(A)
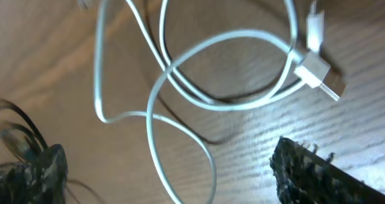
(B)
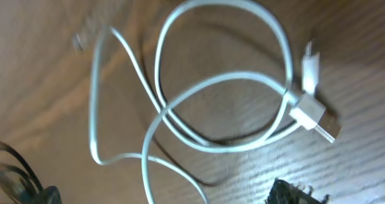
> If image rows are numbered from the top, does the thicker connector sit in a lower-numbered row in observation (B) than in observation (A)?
no
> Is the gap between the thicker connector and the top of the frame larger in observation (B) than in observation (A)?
yes
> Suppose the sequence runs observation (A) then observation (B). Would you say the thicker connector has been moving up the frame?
no
